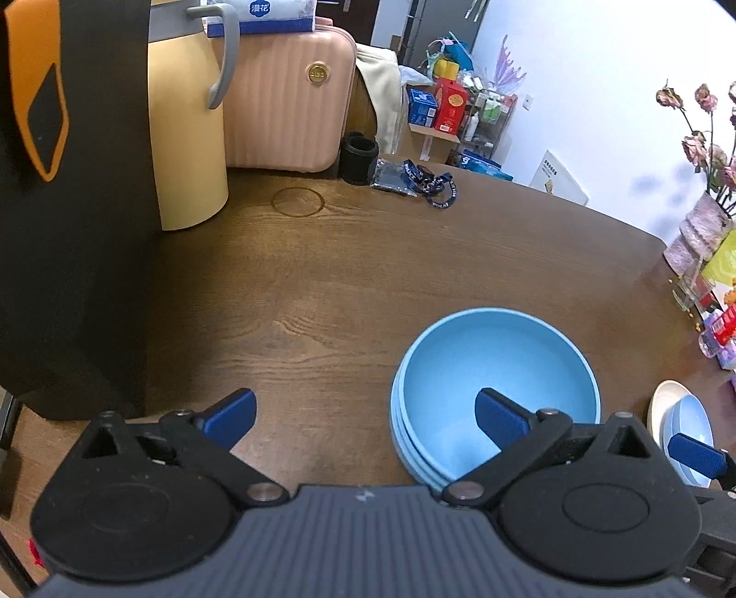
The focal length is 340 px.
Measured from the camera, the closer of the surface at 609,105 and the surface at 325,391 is the surface at 325,391.
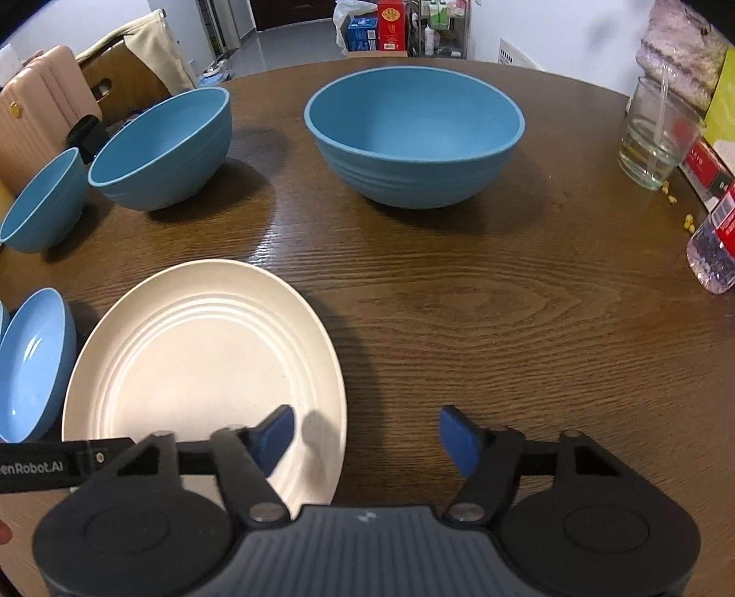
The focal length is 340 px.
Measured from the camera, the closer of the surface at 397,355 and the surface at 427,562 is the surface at 427,562.
